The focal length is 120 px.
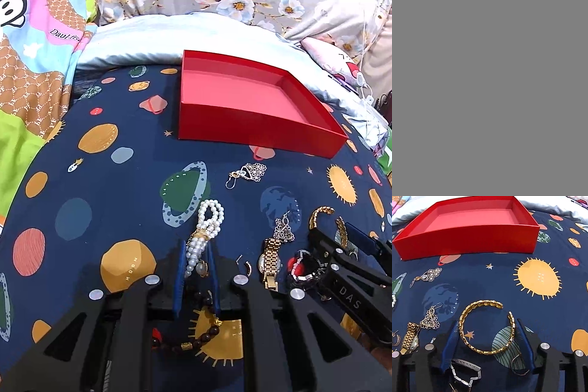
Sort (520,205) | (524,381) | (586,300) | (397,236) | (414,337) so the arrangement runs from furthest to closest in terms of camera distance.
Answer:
(520,205) → (397,236) → (586,300) → (414,337) → (524,381)

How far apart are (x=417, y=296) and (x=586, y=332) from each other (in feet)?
0.74

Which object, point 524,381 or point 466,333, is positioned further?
point 466,333

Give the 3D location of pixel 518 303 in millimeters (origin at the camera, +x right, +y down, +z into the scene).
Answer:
(32, 11, 137)

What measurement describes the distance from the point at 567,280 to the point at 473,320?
0.464 feet

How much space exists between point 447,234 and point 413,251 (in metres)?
0.08

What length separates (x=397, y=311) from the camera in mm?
133

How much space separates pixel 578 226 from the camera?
293 millimetres

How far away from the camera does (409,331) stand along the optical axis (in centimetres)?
11.4

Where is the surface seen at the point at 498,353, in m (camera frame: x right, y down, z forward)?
(0.009, 0.058, 0.109)

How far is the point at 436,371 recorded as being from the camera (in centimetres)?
6.1

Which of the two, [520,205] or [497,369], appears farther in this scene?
[520,205]

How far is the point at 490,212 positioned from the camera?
0.29 m

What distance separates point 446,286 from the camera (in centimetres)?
15.4

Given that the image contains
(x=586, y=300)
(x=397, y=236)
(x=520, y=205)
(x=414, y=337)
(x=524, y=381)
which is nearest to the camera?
(x=524, y=381)

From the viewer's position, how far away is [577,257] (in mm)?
186

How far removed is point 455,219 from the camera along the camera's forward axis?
27.6 centimetres

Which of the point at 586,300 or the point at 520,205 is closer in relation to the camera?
the point at 586,300

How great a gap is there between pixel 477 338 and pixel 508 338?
31 mm

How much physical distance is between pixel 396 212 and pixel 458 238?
520mm

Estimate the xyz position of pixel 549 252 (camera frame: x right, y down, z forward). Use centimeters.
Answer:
(10.3, -7.1, 18.8)

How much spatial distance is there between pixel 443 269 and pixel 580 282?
0.21 meters

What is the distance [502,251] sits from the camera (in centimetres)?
18.3
